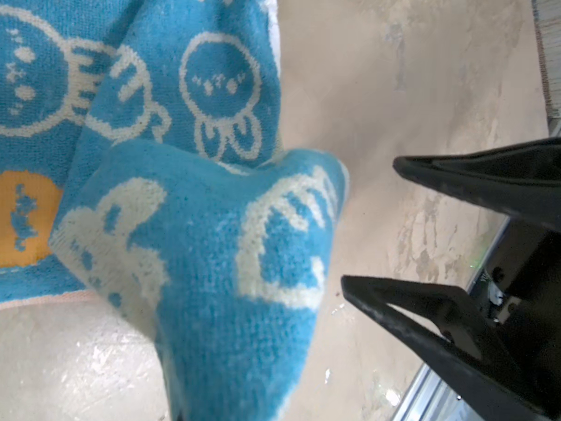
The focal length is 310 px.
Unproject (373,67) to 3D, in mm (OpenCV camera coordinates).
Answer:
(73, -111, 268)

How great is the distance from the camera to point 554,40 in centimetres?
54.0

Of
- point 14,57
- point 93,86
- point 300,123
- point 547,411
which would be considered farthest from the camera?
point 300,123

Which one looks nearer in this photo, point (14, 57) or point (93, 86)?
point (14, 57)

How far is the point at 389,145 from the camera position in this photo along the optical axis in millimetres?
295

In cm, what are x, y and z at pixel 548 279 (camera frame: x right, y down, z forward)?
(11.6, 2.7, 17.3)

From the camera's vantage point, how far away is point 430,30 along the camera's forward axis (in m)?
0.319

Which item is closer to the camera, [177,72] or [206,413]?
[206,413]

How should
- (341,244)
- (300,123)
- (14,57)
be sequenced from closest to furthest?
1. (14,57)
2. (300,123)
3. (341,244)

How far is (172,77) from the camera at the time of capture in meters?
0.147

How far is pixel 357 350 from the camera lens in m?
0.297

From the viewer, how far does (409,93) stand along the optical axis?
307 millimetres

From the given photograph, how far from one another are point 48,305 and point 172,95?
11.2 cm

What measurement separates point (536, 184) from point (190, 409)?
13.0 cm

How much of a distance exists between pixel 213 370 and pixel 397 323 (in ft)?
0.376

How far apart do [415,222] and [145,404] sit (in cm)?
27.5

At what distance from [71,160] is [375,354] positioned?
0.965 ft

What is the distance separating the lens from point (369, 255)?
293 millimetres

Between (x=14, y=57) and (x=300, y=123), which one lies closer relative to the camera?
(x=14, y=57)

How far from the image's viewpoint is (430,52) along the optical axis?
0.323 m

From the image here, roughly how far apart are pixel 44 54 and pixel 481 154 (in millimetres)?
199

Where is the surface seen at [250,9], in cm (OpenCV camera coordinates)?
(-1.6, -10.0, 15.8)

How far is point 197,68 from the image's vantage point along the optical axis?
0.510ft
